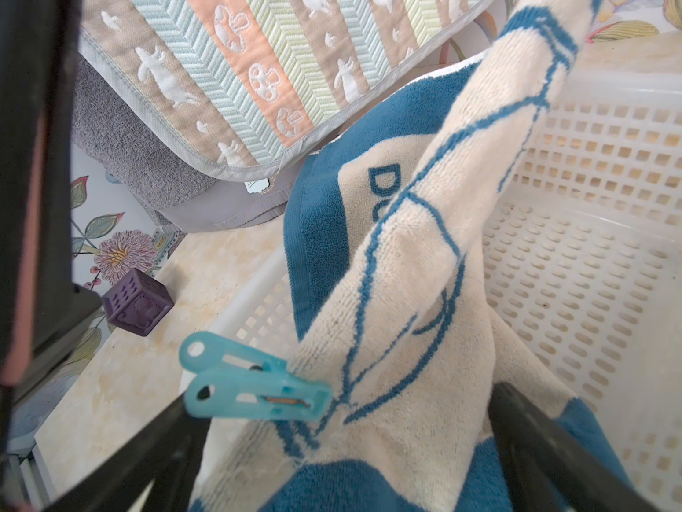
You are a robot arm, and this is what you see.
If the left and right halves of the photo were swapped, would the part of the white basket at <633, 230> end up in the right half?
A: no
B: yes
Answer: A
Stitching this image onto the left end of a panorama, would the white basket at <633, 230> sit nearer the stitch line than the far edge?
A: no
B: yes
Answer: B
